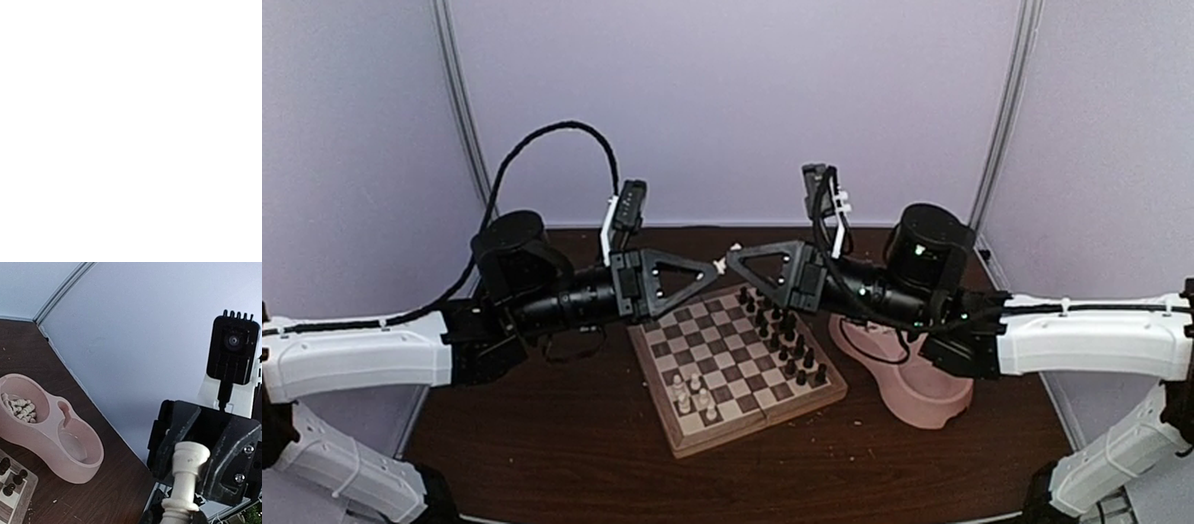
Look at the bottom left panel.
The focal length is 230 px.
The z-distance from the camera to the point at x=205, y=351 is 67.5 cm.
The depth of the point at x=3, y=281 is 55.6 cm.
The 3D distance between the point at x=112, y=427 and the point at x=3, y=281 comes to 57.0 cm.
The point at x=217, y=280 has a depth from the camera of 62.7 cm.
